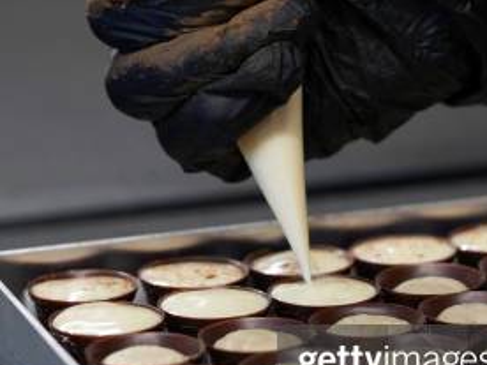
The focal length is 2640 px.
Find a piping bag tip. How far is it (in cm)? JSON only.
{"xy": [283, 173], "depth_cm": 73.5}
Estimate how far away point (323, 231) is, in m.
0.84
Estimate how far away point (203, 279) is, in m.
0.81
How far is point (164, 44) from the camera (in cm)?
70.1
